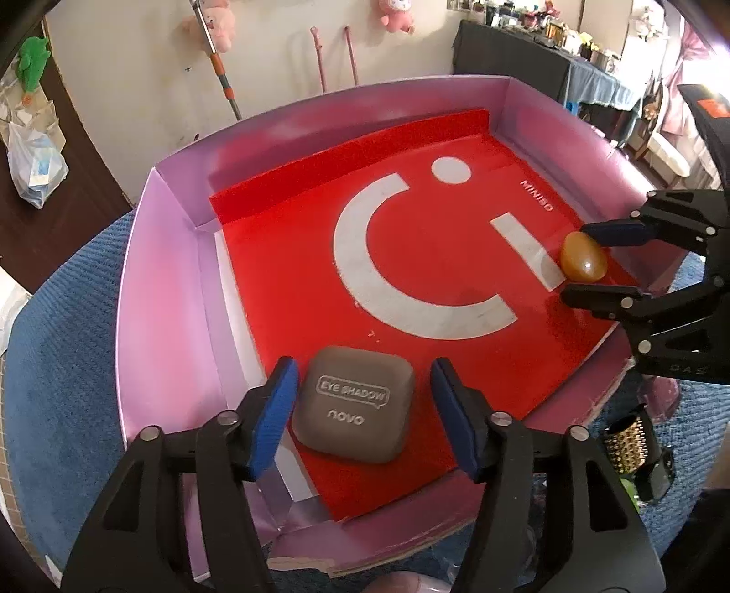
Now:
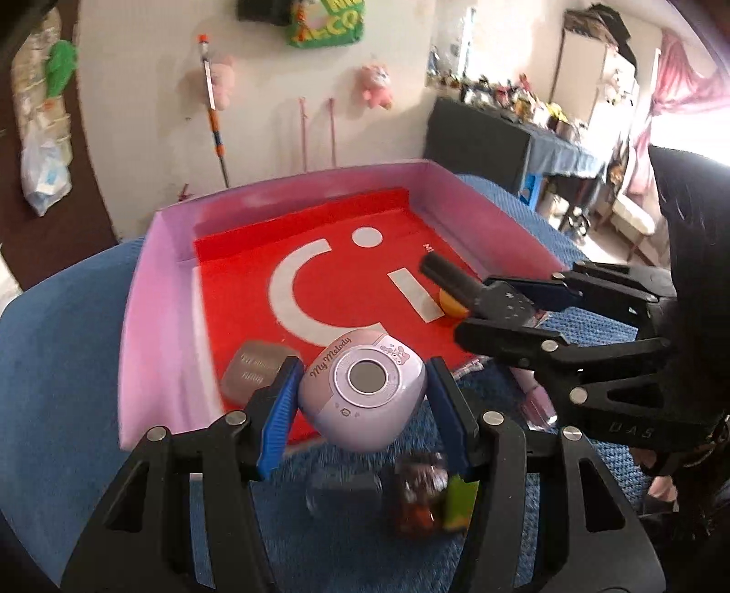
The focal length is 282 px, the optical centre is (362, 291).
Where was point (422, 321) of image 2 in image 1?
[544, 290]
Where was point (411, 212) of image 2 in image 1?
[494, 140]
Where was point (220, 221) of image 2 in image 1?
[246, 163]
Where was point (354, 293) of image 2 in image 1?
[456, 252]
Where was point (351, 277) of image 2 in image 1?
[446, 227]
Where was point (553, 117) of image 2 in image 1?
[585, 46]
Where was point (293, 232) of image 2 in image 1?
[351, 168]
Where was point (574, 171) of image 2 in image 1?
[611, 103]
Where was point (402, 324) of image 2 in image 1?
[524, 295]
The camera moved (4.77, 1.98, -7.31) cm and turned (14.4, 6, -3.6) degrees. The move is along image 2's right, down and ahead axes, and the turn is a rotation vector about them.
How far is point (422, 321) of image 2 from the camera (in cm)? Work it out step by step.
Same point in image 1: (544, 290)
Lens distortion: too large to triangulate
Estimated depth ≈ 23.1 cm
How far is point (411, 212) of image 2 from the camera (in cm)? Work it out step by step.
Same point in image 1: (494, 140)
Lens distortion: too large to triangulate
Estimated depth ≈ 33.6 cm
